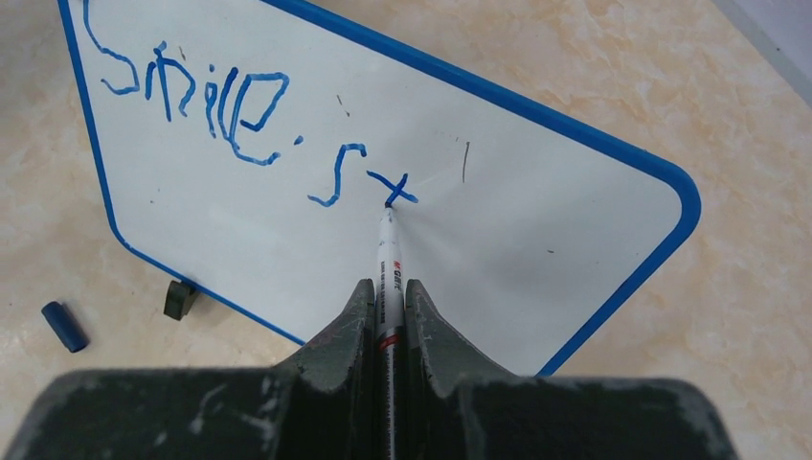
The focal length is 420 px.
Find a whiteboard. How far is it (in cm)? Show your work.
Pixel: (269, 114)
Edge pixels: (76, 73), (615, 309)
Apparent size = √((615 − 76)² + (309 − 73)²) = 588 px
Physical size ≈ 30.3 cm
Depth = focal length × physical size / apparent size = 420 × 30.3 / 588 = 21.6 cm
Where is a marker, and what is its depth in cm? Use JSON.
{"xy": [387, 294], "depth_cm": 12.1}
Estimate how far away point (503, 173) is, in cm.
17.3
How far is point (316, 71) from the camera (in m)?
0.178
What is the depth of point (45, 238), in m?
0.329
